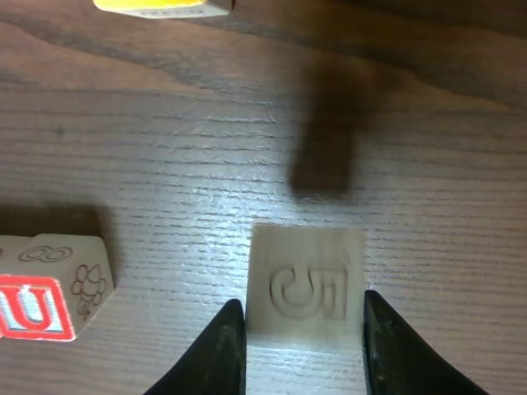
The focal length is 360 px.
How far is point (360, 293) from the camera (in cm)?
9.6
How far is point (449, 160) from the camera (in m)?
0.13
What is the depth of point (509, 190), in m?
0.13
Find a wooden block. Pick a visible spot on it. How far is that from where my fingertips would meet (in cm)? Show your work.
Where the fingertips would meet: pixel (293, 326), depth ≈ 9.5 cm
Wooden block: pixel (47, 285), depth ≈ 12.8 cm
Ahead = object depth - fingertip depth = 12.8 - 9.5 = 3.3 cm
Right of the fingertips ≈ -8.9 cm
Down from the fingertips ≈ -0.2 cm
Distance = √(ahead² + right² + down²) = √(3.3² + (-8.9)² + (-0.2)²) = 9.5 cm
